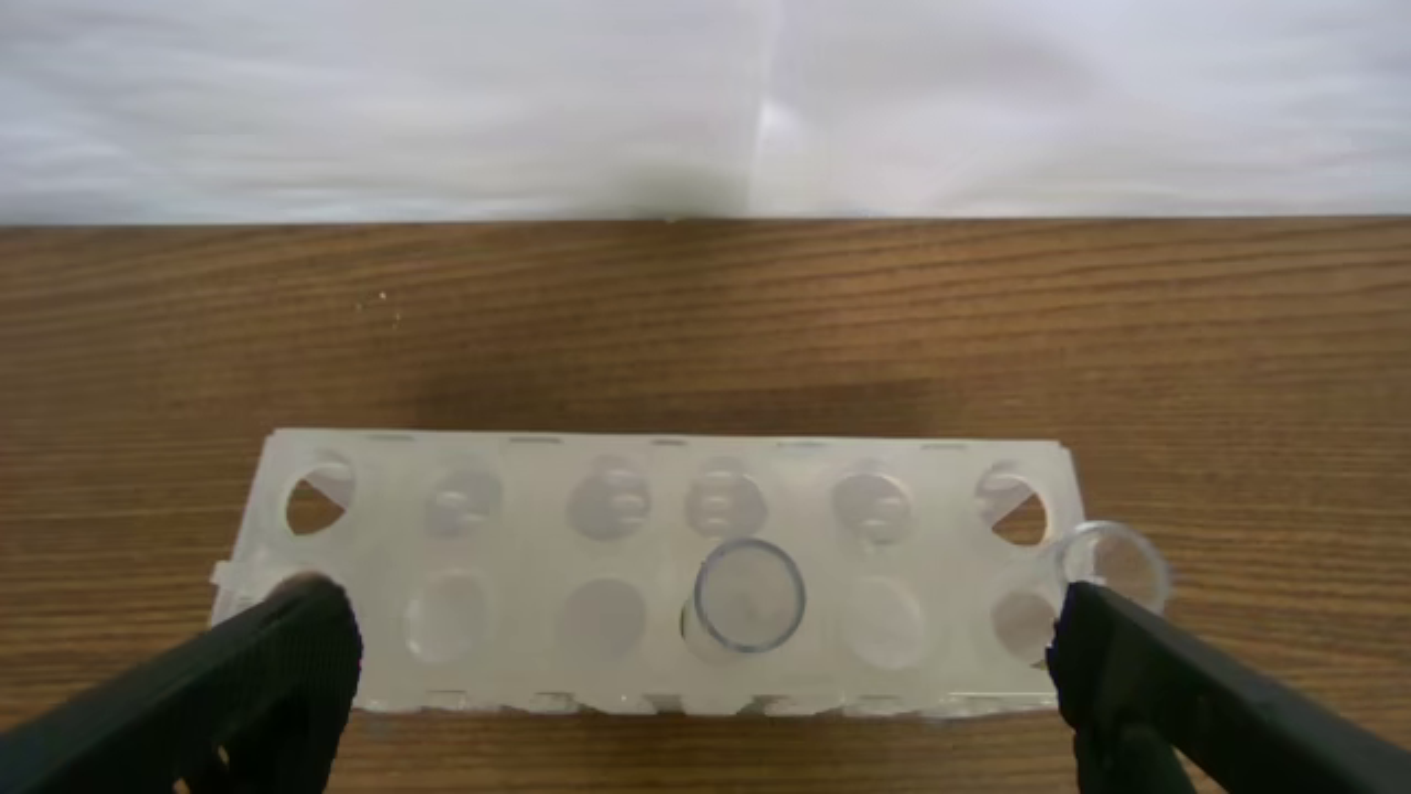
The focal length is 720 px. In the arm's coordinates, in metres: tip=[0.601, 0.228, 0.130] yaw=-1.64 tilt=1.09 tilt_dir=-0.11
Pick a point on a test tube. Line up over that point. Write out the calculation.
Test tube: at (741, 618)
Spot straight below the gripper: (708, 670)
Gap right in the image ~ 0.006 m
Gap up in the image ~ 0.009 m
Image right, in the arm's axes = (cos(yaw), sin(yaw)) = (cos(-1.64), sin(-1.64)) = (-0.069, -0.998)
Image up, in the arm's axes = (-sin(yaw), cos(yaw)) = (0.998, -0.069)
Move = gap right * image right + gap up * image up = 0.006 * (-0.069, -0.998) + 0.009 * (0.998, -0.069) = (0.009, -0.007) m
Goal = tip + move = (0.601, 0.228) + (0.009, -0.007) = (0.610, 0.221) m
Length of the move = sqrt(0.009**2 + (-0.007)**2) = 0.011 m
Lined up to begin with (within 0.02 m)? 0.011 < 0.02, so yes
